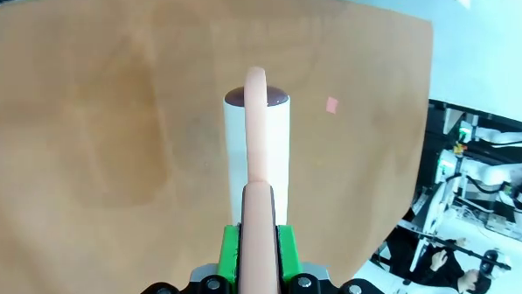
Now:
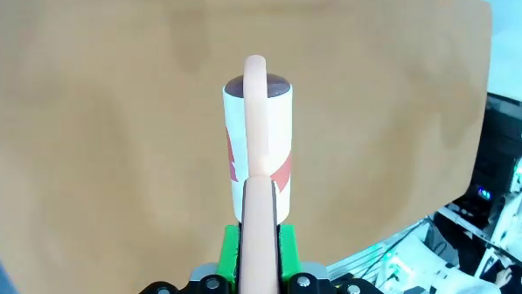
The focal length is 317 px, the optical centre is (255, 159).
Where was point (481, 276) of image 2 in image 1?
[418, 263]
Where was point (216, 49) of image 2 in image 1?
[185, 158]
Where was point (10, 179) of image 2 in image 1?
out of view
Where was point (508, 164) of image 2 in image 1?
[430, 158]
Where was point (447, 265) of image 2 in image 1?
[404, 281]
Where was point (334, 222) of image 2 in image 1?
hidden
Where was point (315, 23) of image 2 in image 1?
[295, 91]
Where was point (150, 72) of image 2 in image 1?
[99, 214]
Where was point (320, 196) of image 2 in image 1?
hidden
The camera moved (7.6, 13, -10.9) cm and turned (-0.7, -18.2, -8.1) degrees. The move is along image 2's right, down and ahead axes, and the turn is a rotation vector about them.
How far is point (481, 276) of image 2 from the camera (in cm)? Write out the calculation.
Same point in image 1: (418, 263)
Lens distortion: too large to triangulate
Depth ≈ 166.3 cm
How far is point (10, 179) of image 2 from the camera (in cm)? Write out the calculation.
Same point in image 1: out of view, so can't triangulate
Depth ≈ 31.3 cm
